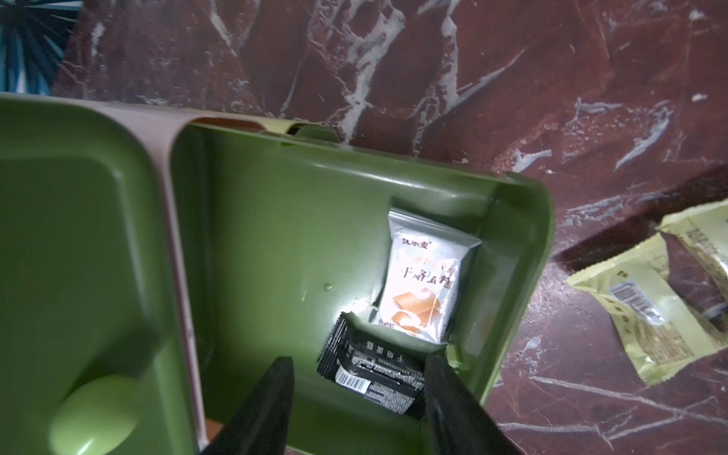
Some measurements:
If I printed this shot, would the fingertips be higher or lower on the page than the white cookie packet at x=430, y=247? lower
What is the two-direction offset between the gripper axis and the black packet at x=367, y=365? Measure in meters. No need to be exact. right: 0.01m; down: 0.08m
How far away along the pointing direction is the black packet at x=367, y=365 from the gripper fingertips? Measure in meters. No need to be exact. 0.06m
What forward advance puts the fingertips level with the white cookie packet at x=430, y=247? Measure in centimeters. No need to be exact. 7cm
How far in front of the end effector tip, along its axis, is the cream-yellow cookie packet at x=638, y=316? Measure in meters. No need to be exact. 0.06m
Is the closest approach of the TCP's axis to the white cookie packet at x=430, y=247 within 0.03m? no
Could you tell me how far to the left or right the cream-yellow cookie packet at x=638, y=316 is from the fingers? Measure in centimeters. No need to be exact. right: 18cm
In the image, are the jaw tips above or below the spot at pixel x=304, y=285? below
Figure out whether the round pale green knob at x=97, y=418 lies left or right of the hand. left
